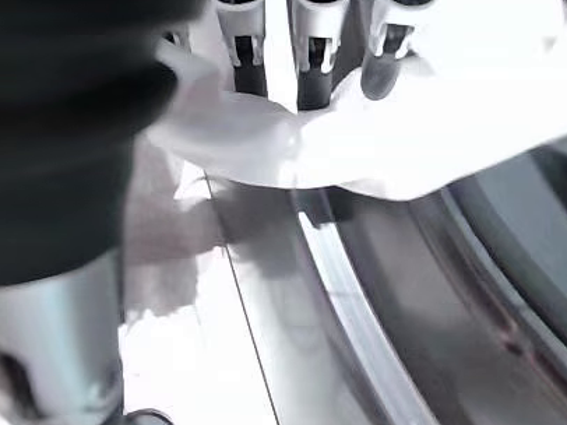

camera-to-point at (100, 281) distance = 7.2 centimetres
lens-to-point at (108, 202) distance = 6.6 centimetres
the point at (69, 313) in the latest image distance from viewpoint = 7.0 centimetres
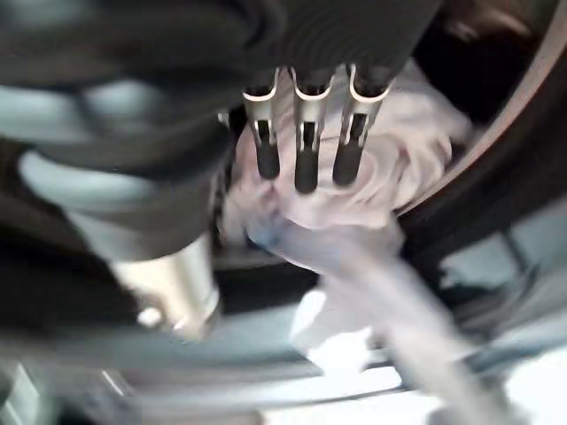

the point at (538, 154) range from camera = 18.8 centimetres
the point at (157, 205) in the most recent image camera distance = 10.0 centimetres
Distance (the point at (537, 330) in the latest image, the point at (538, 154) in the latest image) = 15.5 centimetres
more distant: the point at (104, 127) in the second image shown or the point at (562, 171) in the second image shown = the point at (562, 171) in the second image shown
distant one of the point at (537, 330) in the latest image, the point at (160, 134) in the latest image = the point at (537, 330) in the latest image
